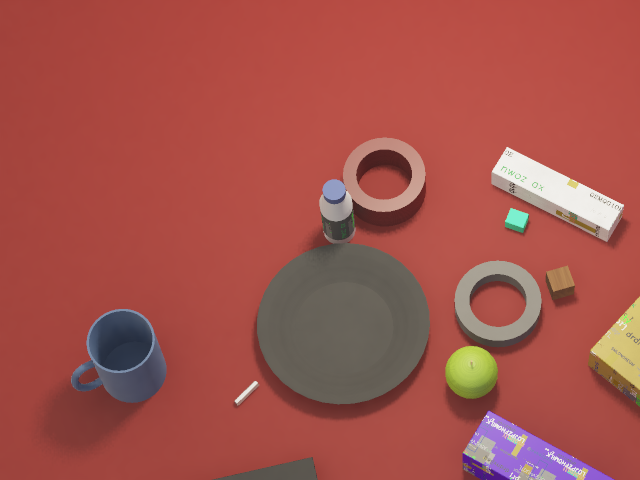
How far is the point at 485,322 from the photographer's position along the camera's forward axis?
2714 millimetres

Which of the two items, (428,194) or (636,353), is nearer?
(636,353)

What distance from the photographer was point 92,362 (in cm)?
262.3

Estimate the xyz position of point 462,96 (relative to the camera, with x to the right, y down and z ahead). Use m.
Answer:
(0.200, -0.201, 2.855)

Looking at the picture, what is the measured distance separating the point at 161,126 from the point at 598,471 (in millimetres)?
794

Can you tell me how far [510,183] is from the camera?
2.760 metres

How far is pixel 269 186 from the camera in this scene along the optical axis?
9.242 ft

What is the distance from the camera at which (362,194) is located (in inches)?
108.25

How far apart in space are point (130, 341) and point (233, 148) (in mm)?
318

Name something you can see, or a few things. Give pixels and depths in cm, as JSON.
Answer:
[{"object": "box", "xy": [557, 194], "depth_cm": 274.1}]

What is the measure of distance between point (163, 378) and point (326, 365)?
217mm

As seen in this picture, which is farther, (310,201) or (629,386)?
(310,201)

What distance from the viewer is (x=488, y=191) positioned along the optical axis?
2792 millimetres

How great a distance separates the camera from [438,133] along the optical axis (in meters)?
2.833

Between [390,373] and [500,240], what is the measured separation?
24.7cm

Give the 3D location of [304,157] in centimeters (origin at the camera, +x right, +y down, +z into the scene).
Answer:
(-2.2, -11.5, 283.2)

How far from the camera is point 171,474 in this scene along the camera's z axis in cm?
265.6
